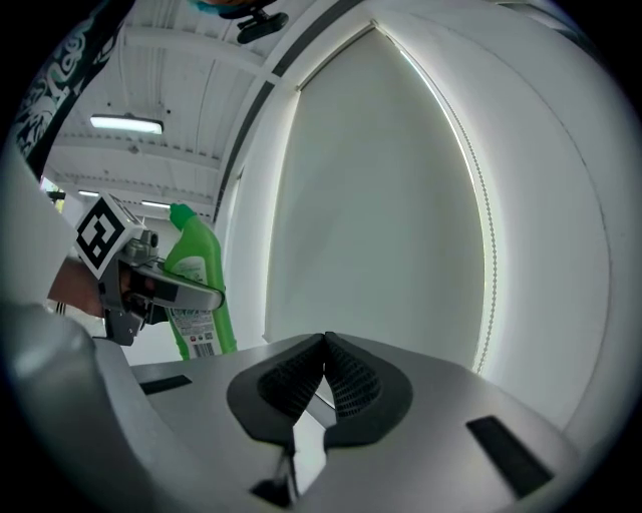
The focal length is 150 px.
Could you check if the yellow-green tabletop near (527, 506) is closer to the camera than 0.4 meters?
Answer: I'd need a view that shows the yellow-green tabletop, and this one doesn't.
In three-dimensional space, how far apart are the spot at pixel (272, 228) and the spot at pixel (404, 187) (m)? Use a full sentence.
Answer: The segment joining the spot at pixel (272, 228) and the spot at pixel (404, 187) has a length of 0.622 meters.
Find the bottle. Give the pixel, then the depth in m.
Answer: (205, 248), 0.155 meters
